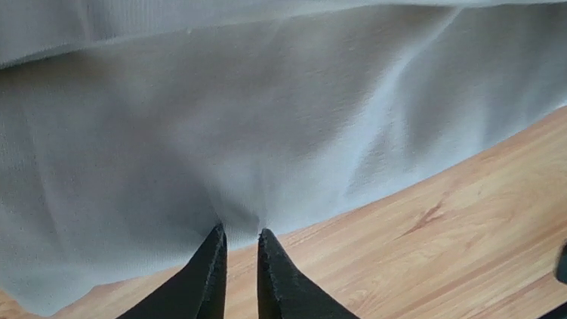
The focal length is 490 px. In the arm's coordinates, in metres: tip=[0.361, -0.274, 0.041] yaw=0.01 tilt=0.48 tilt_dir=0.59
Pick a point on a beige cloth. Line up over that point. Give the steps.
Beige cloth: pixel (144, 69)
Where the gripper would land: (207, 184)
Error right in the image ~ -0.021 m
Error up in the image ~ 0.054 m
Image right, in the arm's axes = (cos(yaw), sin(yaw)) = (cos(0.01), sin(0.01)) = (1.000, 0.010)
Image up, in the arm's axes = (-sin(yaw), cos(yaw)) = (-0.010, 1.000)
Move = error right * image right + error up * image up = -0.021 * (1.000, 0.010) + 0.054 * (-0.010, 1.000) = (-0.022, 0.054) m
Target = tip + move = (0.361, -0.274) + (-0.022, 0.054) = (0.339, -0.220) m
Distance to move = sqrt((-0.022)**2 + 0.054**2) = 0.058 m
Already lined up (within 0.02 m)? 0.058 >= 0.02, so no
